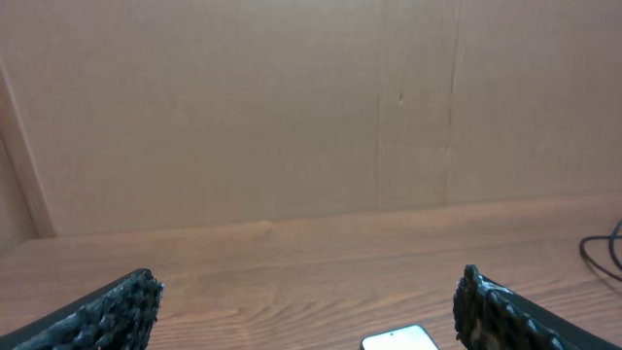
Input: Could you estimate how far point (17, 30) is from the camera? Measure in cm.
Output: 53.5 centimetres.
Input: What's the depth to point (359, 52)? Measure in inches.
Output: 22.5 inches.
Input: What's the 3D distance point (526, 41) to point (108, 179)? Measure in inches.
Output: 33.2 inches.
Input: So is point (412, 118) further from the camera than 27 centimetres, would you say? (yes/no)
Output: Yes.
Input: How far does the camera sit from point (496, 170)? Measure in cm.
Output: 65.8 centimetres.
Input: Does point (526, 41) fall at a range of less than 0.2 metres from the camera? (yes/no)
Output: No.
